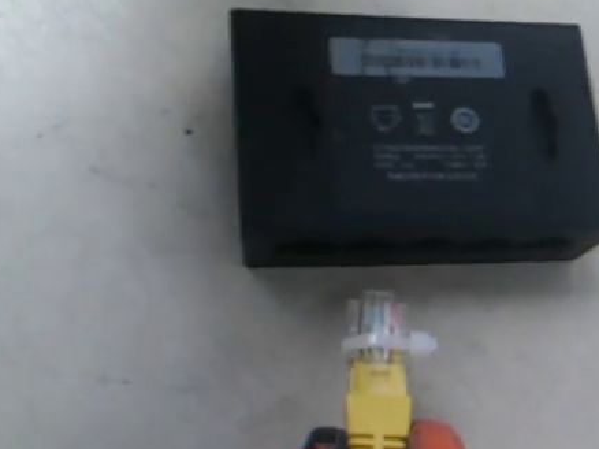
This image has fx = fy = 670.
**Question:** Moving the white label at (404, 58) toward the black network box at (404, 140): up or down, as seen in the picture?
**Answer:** down

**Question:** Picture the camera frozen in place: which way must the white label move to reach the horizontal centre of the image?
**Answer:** left

